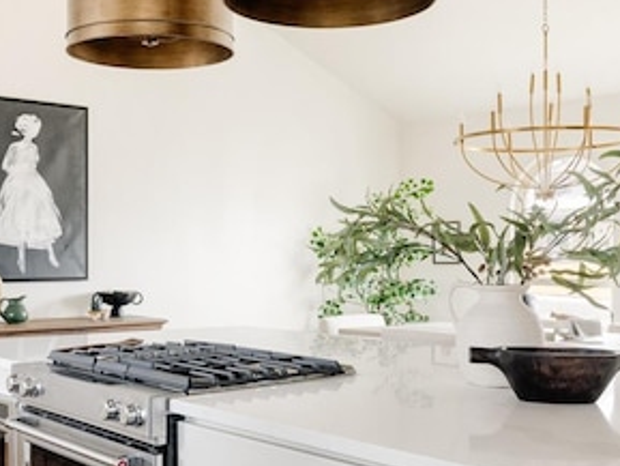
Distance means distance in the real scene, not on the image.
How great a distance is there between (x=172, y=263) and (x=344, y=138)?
2.14 metres

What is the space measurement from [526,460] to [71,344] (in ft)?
5.90

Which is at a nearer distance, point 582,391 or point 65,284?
point 582,391

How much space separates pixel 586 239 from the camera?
175cm

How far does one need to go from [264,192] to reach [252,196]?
0.48 feet

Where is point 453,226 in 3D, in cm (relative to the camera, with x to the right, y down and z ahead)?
(31, -1, 194)

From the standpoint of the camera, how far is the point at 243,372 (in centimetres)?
200

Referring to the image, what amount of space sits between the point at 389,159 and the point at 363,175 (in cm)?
40

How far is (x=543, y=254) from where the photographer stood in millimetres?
1879

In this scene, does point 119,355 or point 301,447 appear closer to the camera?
point 301,447

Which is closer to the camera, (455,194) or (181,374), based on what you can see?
(181,374)

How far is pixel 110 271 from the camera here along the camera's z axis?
6017mm

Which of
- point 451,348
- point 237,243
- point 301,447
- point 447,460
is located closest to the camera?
point 447,460

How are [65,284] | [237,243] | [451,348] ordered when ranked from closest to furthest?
[451,348]
[65,284]
[237,243]

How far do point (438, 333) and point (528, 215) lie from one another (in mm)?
2953

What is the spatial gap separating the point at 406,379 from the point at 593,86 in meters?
5.18

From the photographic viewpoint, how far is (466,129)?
24.7ft

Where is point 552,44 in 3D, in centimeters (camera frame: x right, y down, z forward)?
(165, -129, 615)

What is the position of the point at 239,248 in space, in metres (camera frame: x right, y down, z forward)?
(-0.56, 0.12, 6.86)

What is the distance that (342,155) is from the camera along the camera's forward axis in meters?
7.69

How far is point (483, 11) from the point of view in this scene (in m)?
5.99

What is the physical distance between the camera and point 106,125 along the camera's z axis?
5993 millimetres

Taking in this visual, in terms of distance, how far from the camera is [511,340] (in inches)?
75.8
